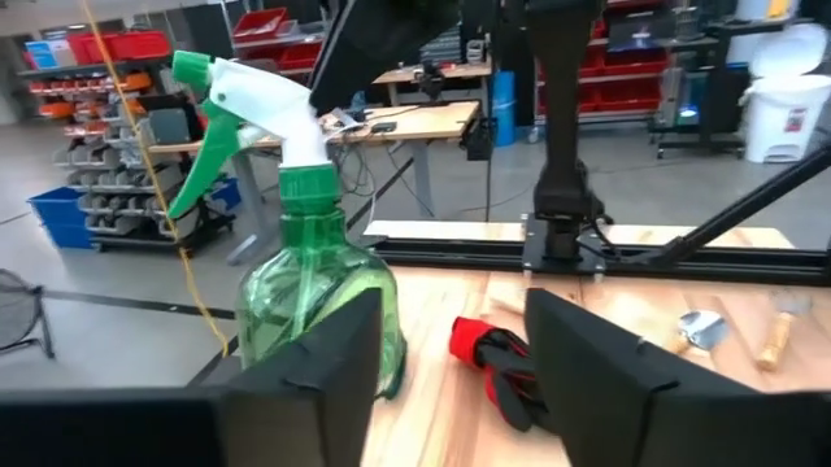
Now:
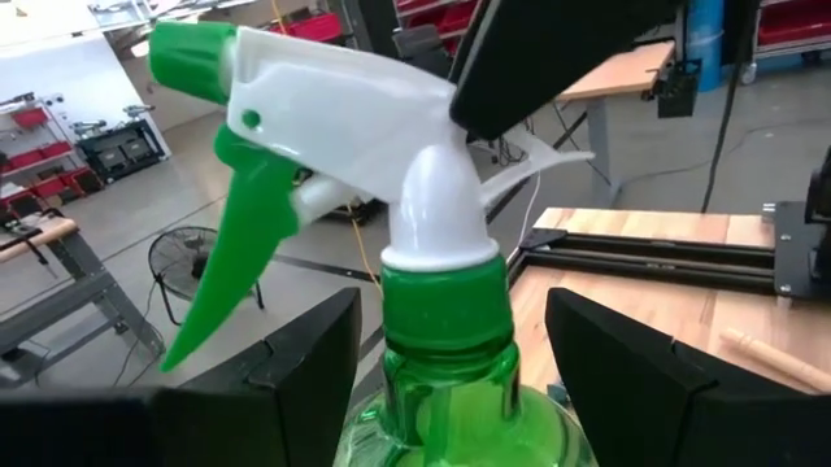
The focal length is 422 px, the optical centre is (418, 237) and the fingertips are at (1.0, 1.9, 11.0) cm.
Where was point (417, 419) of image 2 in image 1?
[298, 233]
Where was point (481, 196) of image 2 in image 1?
[323, 139]
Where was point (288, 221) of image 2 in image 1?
[235, 145]
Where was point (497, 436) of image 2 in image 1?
[330, 236]
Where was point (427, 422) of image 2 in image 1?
[302, 233]
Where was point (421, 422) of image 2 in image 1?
[299, 233]
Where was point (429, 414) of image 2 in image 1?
[302, 229]
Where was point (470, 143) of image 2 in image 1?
[319, 117]
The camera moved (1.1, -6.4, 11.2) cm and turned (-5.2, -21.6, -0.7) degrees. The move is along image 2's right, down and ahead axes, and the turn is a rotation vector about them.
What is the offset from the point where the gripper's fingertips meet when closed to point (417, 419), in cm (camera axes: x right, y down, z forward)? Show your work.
In image 1: (298, 233)
Lens distortion: small
With the camera's turn undone = (298, 233) rotated by (5.2, 21.6, 0.7) degrees = (461, 194)
Parallax in y = 194 - 419 = -225 px
Pixels from centre = 194 - 237 = -43 px
Depth = (focal length * move down - pixels from centre * move ahead) / parallax = (422 * (-6.4) - (-43) * 11.2) / (-225) = (-2700.8 - (-481.6)) / (-225) = -2219.2 / (-225) = 9.9 cm
Right of the camera = (x - centre x) * depth / focal length = (417 - 418) * 9.9 / 422 = 0.0 cm
Down from the camera = (y - centre y) * depth / focal length = (419 - 237) * 9.9 / 422 = 4.3 cm
Offset = (right, down, depth) - fingertips = (0.0, 4.3, 9.9) - (1.0, 1.9, 11.0) = (-1.0, 2.4, -1.1) cm
Would the fingertips close on that exact spot? no
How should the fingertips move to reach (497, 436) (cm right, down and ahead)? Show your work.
In image 1: (330, 236)
Lens distortion: small
With the camera's turn undone = (330, 236) rotated by (5.2, 21.6, 0.7) degrees = (491, 197)
Parallax in y = 197 - 436 = -239 px
Pixels from centre = 197 - 237 = -40 px
Depth = (focal length * move down - pixels from centre * move ahead) / parallax = (422 * (-6.4) - (-40) * 11.2) / (-239) = (-2700.8 - (-448)) / (-239) = -2252.8 / (-239) = 9.4 cm
Right of the camera = (x - centre x) * depth / focal length = (497 - 418) * 9.4 / 422 = 1.8 cm
Down from the camera = (y - centre y) * depth / focal length = (436 - 237) * 9.4 / 422 = 4.4 cm
Offset = (right, down, depth) - fingertips = (1.8, 4.4, 9.4) - (1.0, 1.9, 11.0) = (0.8, 2.5, -1.6) cm
Would the fingertips close on that exact spot? no
